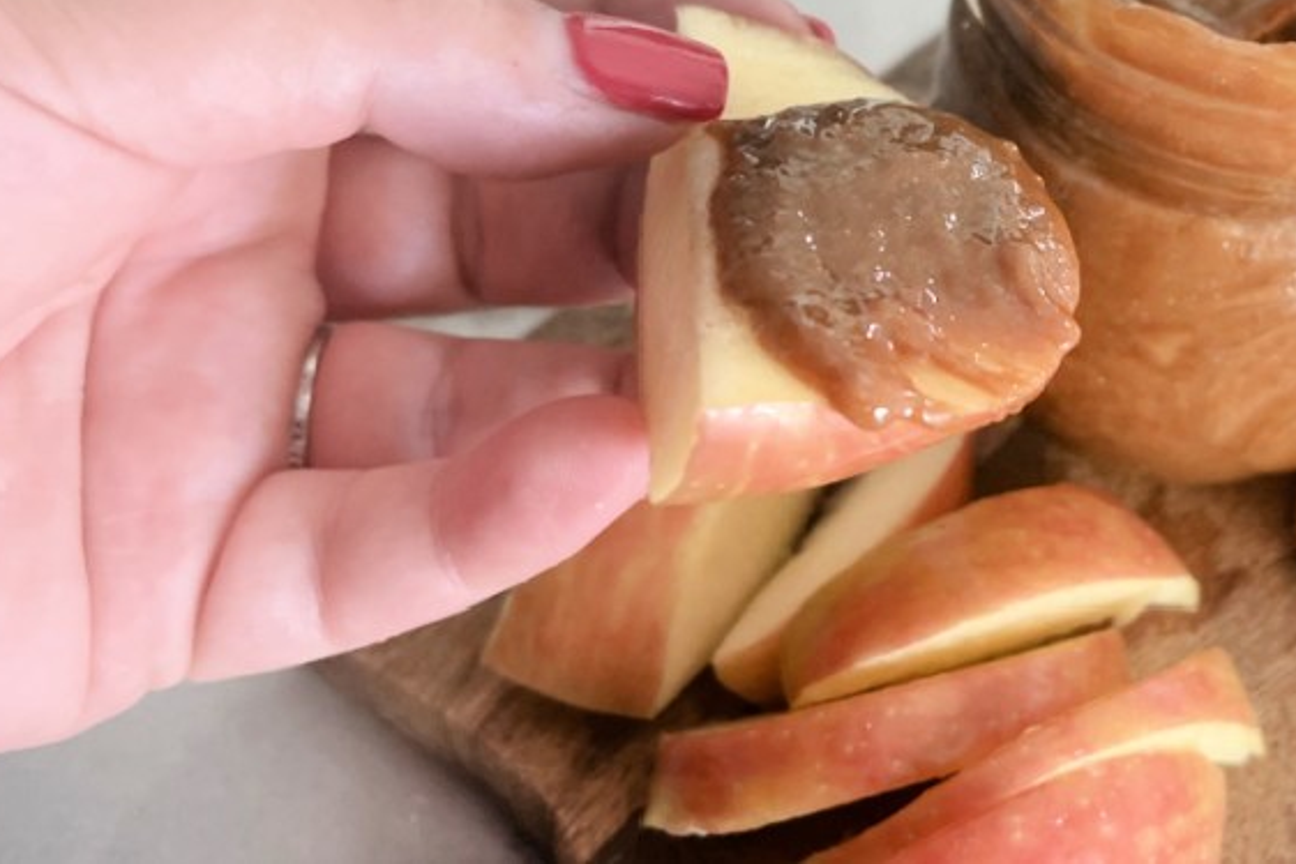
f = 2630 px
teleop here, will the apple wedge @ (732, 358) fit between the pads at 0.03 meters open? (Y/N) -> N
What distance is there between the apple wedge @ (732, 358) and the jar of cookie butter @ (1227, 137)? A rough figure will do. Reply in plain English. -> A string stretched from the apple wedge @ (732, 358) to the jar of cookie butter @ (1227, 137) would measure 0.07 meters.
